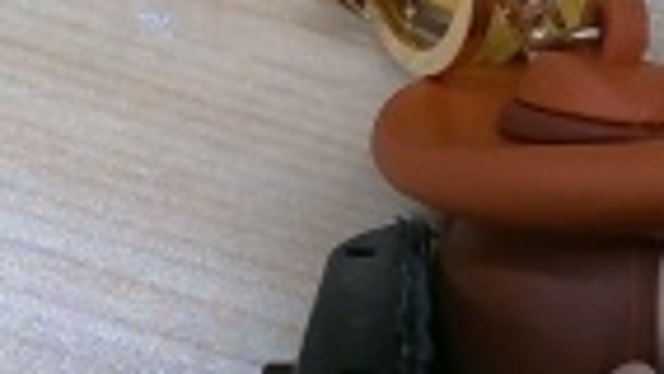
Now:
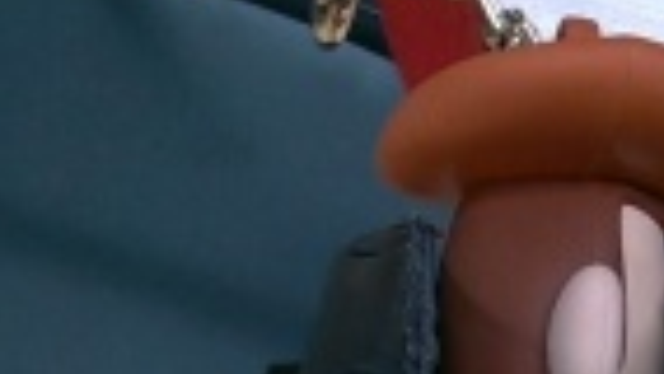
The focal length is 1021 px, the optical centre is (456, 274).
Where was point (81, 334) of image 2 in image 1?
out of view
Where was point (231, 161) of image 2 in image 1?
out of view
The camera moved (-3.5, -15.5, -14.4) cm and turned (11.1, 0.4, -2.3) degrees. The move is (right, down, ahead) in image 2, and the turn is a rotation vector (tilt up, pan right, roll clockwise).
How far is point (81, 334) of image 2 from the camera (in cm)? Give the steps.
In image 1: out of view, so can't triangulate
Estimated depth: about 26.2 cm
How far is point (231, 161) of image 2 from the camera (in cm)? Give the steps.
In image 1: out of view, so can't triangulate
Estimated depth: about 26.6 cm
